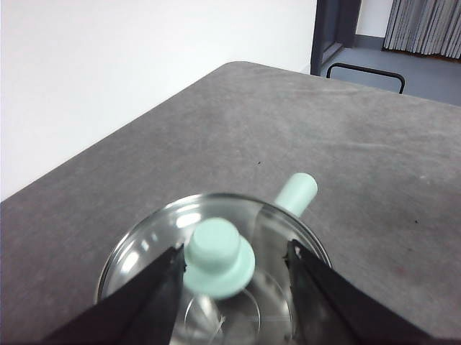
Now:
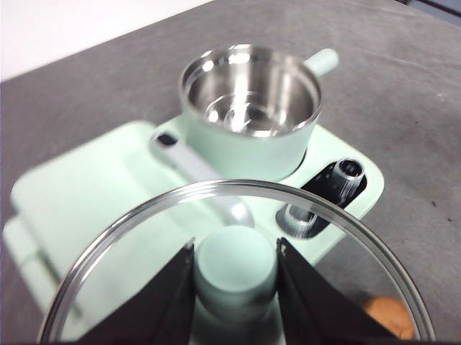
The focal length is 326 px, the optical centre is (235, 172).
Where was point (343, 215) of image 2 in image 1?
moved
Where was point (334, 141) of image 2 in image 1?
hidden
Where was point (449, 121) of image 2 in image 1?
[449, 211]
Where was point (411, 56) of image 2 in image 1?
[373, 137]
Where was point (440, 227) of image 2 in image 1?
out of view
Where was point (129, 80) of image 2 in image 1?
[42, 252]
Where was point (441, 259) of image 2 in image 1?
out of view
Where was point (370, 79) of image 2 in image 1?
[342, 175]
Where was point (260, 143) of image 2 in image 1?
out of view
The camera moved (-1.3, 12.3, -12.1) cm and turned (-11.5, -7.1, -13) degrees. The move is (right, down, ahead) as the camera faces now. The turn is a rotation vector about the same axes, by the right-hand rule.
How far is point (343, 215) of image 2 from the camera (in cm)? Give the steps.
In image 1: it moved, so can't triangulate
Estimated depth: about 17.4 cm
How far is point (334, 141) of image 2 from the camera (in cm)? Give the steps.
In image 1: hidden, so can't triangulate
Estimated depth: about 42.7 cm
